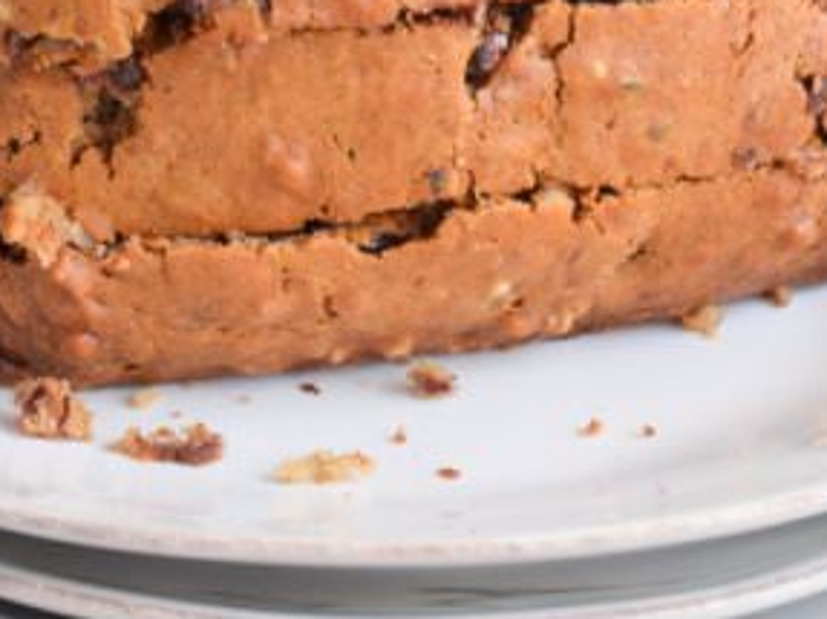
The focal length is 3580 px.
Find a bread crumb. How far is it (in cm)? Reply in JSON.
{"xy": [171, 444], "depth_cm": 36.0}
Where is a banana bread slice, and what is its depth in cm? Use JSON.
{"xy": [450, 99], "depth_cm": 37.3}
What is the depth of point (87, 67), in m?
0.366
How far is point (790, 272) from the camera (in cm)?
39.1
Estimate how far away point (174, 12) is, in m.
0.368
